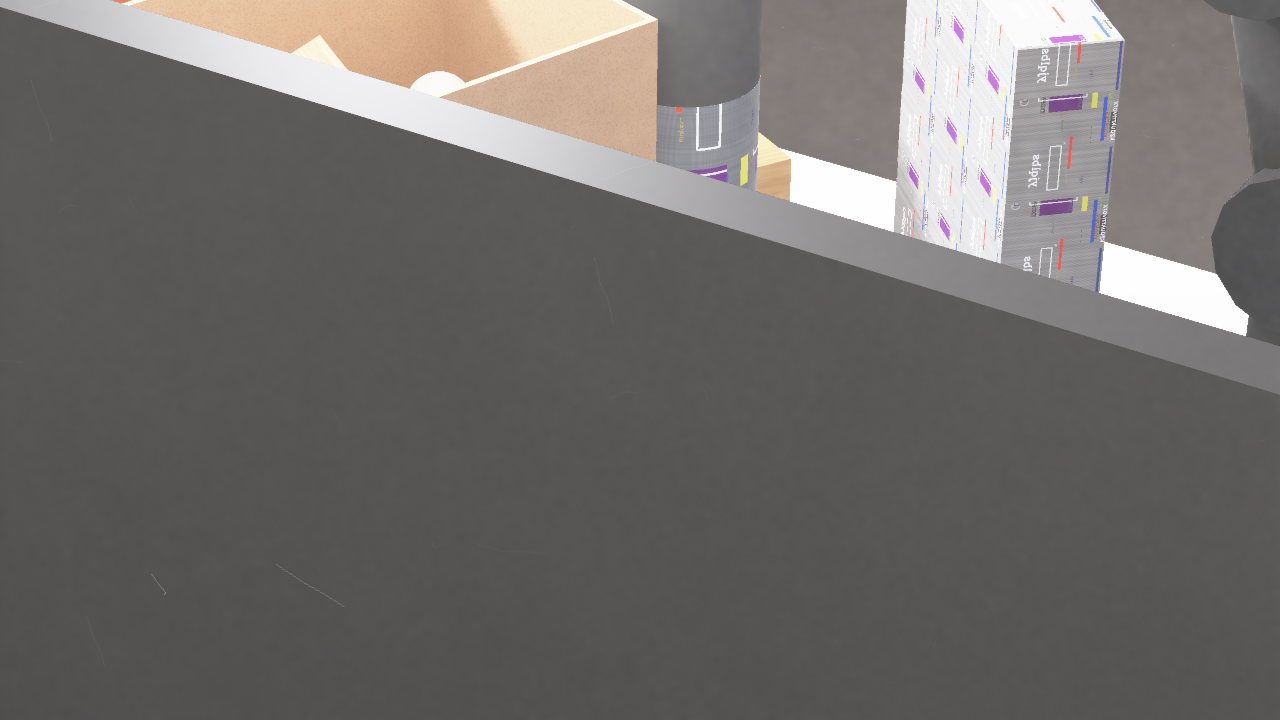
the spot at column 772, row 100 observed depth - 4.11 m
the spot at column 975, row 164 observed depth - 1.62 m
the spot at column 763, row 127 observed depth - 4.05 m
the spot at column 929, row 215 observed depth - 1.72 m
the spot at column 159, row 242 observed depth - 0.89 m
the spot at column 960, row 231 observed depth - 1.66 m
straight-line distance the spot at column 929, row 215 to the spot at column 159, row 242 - 0.88 m
